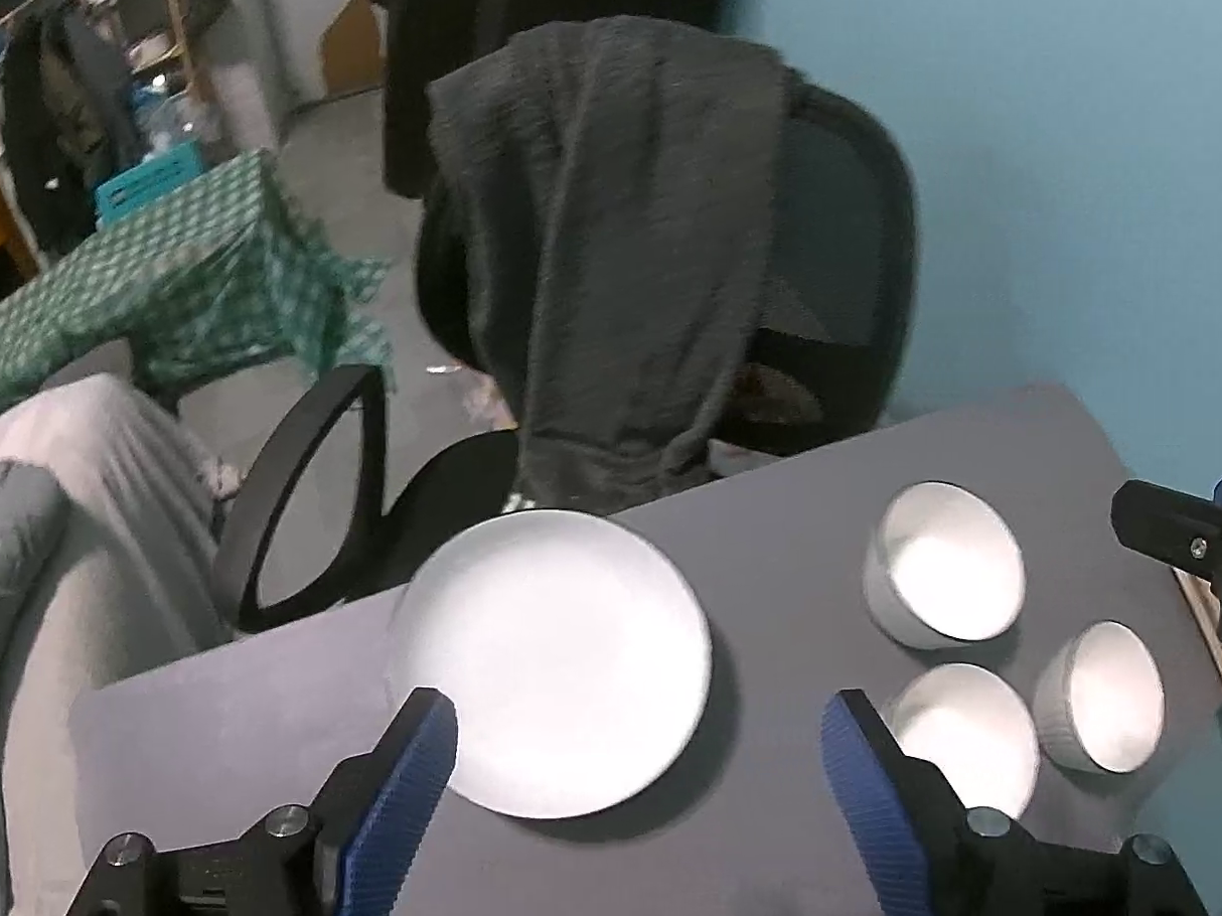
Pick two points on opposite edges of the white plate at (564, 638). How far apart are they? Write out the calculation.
Physical span ~ 16.7 cm
Edges: (467, 531), (638, 790)
Span in the image = sqrt((638 - 467)**2 + (790 - 531)**2) = 310 px
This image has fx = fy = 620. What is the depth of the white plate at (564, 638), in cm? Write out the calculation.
Depth = focal length * physical span / span in the image = 620 * 16.7 / 310 = 33.4 cm
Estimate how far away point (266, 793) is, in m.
0.30
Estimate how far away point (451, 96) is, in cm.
36.9
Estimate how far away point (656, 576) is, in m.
0.34
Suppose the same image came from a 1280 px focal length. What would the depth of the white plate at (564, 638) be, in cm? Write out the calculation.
Depth = focal length * physical span / span in the image = 1280 * 16.7 / 310 = 69.0 cm
